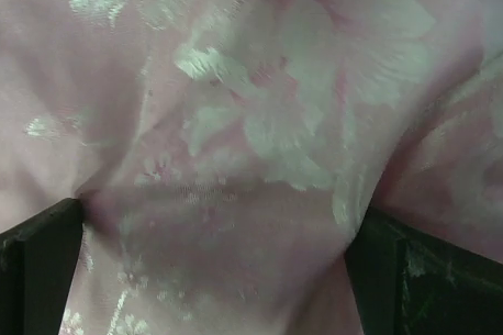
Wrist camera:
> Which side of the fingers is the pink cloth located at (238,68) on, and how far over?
0.01m to the right
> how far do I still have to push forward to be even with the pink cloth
0.02m
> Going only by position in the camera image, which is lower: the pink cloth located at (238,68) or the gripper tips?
the gripper tips
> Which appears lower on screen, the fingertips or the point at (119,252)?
the point at (119,252)
